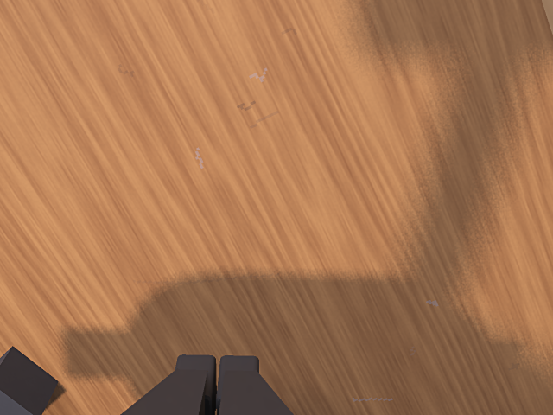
Give me the depth of the cube at column 10, row 388. Report lengths in inches. A rough figure will do. Number only.
7
Give me the depth of the point at column 378, row 112. Report lengths in inches. A rough figure will do. Number only.
7
Give me the depth of the point at column 492, row 175. Report lengths in inches. A rough figure will do. Number only.
7
Give me the depth of the point at column 102, row 141. Report lengths in inches. A rough figure will do. Number only.
7
Give me the depth of the point at column 120, row 139. Report lengths in inches. A rough figure will do. Number only.
7
Give me the depth of the point at column 48, row 375. Report lengths in inches. A rough figure will do. Number only.
8
Estimate how far from the lens the point at column 368, row 87 is. Report lengths in inches. A rough figure will do. Number only.
7
What's the camera depth reading for the point at column 417, row 223 (inches)? A rough figure will do. Number only.
7
